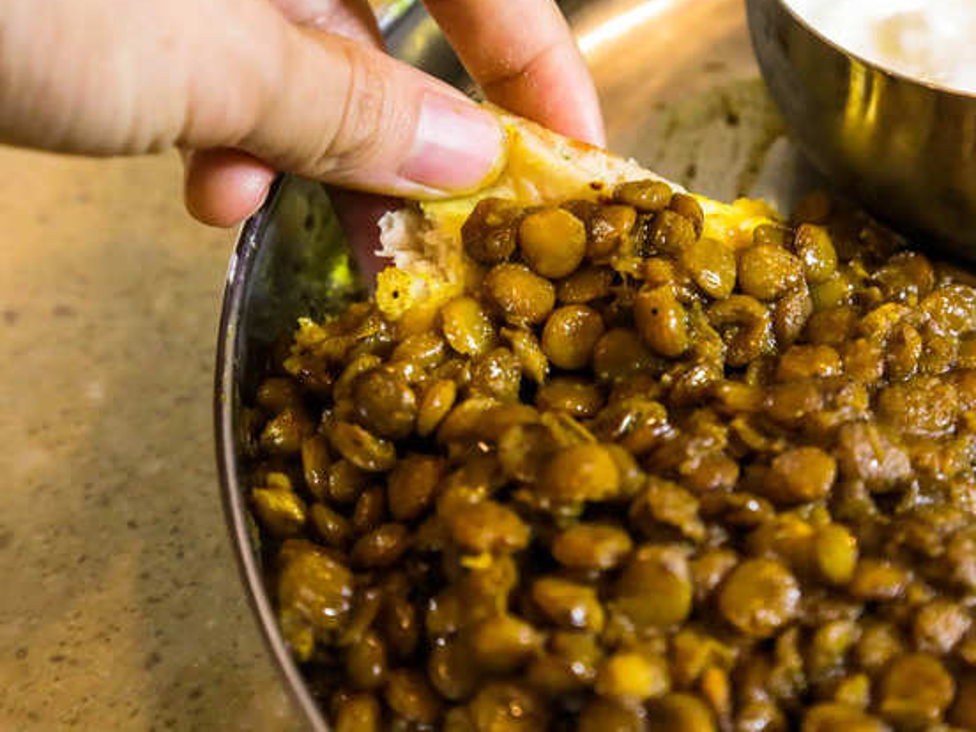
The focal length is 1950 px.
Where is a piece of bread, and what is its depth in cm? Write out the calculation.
Position in the image: (526, 186)
Edge pixels: (381, 246), (770, 207)
Size in the image = sqrt((770 - 381)**2 + (246 - 207)**2) = 391 px
Physical size ~ 7.0 cm
Depth = focal length * physical size / size in the image = 1950 * 7.0 / 391 = 34.9 cm
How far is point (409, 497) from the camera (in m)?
0.31
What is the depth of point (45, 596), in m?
0.36
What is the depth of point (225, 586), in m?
0.36
